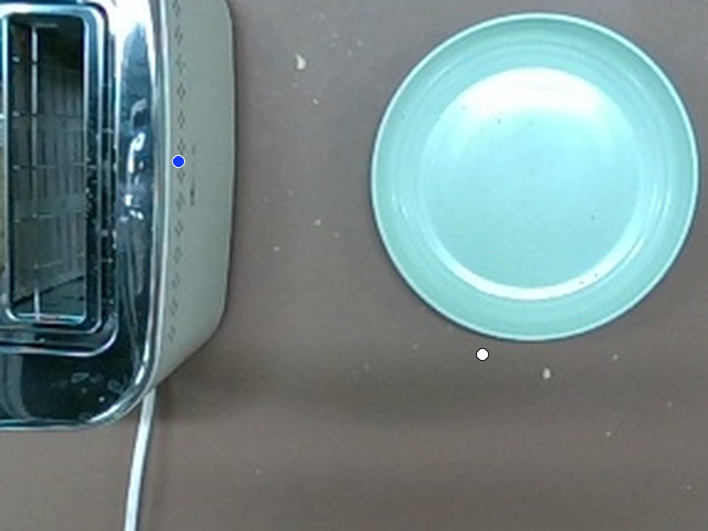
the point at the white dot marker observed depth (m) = 0.62
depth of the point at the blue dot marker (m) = 0.47
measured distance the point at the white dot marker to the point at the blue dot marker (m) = 0.25
